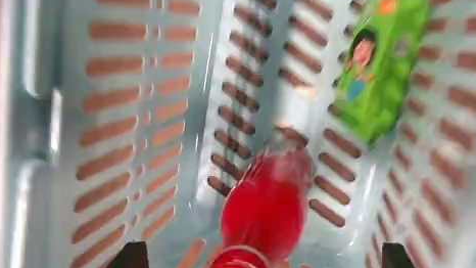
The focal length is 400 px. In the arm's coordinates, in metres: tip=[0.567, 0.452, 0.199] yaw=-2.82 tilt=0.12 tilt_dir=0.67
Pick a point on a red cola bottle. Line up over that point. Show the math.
Red cola bottle: at (263, 213)
Where the gripper would land: (289, 183)
Offset right in the picture ≈ -0.010 m
Offset up in the picture ≈ -0.006 m
Picture right, in the arm's axes = (cos(yaw), sin(yaw)) = (cos(-2.82), sin(-2.82)) = (-0.949, -0.316)
Picture up, in the arm's axes = (-sin(yaw), cos(yaw)) = (0.316, -0.949)
Move = offset right * picture right + offset up * picture up = -0.010 * (-0.949, -0.316) + (-0.006) * (0.316, -0.949) = (0.008, 0.009) m
New position = tip + move = (0.567, 0.452) + (0.008, 0.009) = (0.575, 0.461) m
Distance to move = sqrt(0.008^2 + 0.009^2) = 0.012 m
Already lined up (within 0.02 m)? 0.012 < 0.02, so yes
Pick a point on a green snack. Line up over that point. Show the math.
Green snack: at (380, 60)
Where the gripper would land: (289, 183)
Offset right in the picture ≈ 0.056 m
Offset up in the picture ≈ 0.067 m
Picture right, in the arm's axes = (cos(yaw), sin(yaw)) = (cos(-2.82), sin(-2.82)) = (-0.949, -0.316)
Picture up, in the arm's axes = (-sin(yaw), cos(yaw)) = (0.316, -0.949)
Move = offset right * picture right + offset up * picture up = 0.056 * (-0.949, -0.316) + 0.067 * (0.316, -0.949) = (-0.032, -0.081) m
New position = tip + move = (0.567, 0.452) + (-0.032, -0.081) = (0.535, 0.371) m
Distance to move = sqrt((-0.032)^2 + (-0.081)^2) = 0.087 m
Already lined up (within 0.02 m)? 0.087 >= 0.02, so no
